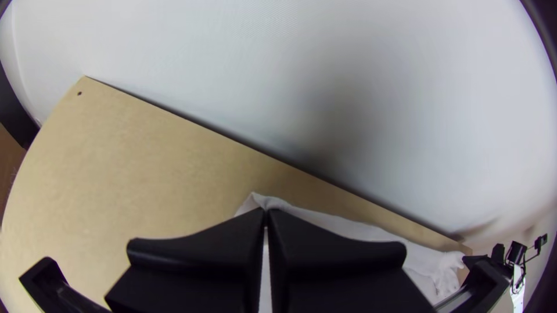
What is the depth value of the spot at (x=204, y=185)?
A: 0.178 m B: 0.336 m
A
camera to the spot at (x=405, y=114) distance pls
A: 0.167 m B: 0.304 m
A
Tell me if the spot at (x=162, y=63) is beyond 0.07 m from the camera.
A: No B: Yes
B
Compute the depth of the spot at (x=237, y=105) in camera coordinates.
A: 0.293 m B: 0.195 m C: 0.130 m
B
How far does the spot at (x=284, y=223) lie from the point of view of this shot?
A: 0.074 m B: 0.021 m C: 0.039 m D: 0.139 m
A
Quick one: depth of the spot at (x=426, y=209)?
A: 0.335 m B: 1.556 m C: 0.156 m D: 0.722 m
A
What's the depth to the spot at (x=312, y=97)?
A: 0.175 m B: 0.118 m
A
